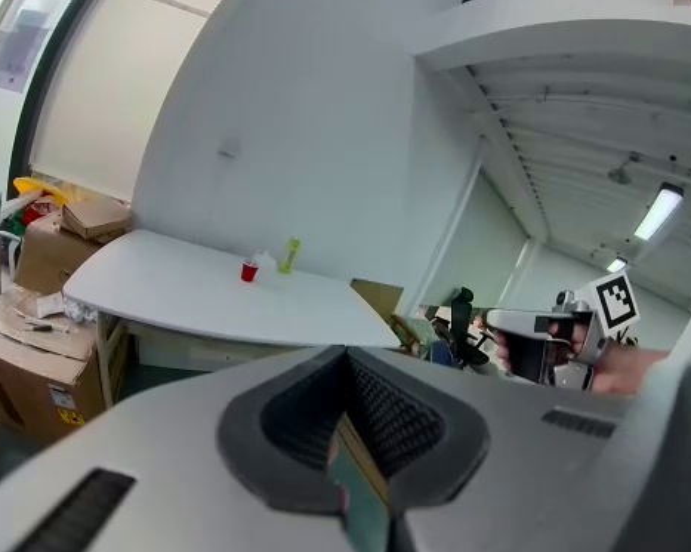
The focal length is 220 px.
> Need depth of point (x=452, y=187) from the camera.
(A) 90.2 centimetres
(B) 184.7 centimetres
B
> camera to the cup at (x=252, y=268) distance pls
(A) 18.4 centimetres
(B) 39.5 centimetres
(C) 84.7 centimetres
C
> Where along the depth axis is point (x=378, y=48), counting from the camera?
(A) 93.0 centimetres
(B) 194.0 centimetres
A
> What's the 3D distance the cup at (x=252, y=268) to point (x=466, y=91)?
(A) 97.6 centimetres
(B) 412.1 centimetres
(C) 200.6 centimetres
C
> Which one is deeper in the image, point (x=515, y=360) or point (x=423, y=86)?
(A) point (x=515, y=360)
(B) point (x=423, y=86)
B
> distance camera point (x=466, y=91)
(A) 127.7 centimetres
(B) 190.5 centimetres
A
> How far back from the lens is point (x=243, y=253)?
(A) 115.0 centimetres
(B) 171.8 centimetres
A
